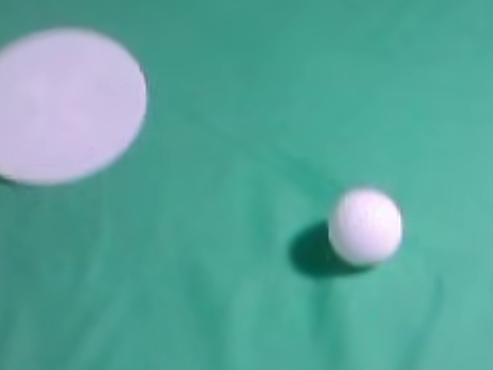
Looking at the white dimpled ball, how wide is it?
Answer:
0.039m
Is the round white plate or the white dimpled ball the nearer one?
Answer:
the white dimpled ball
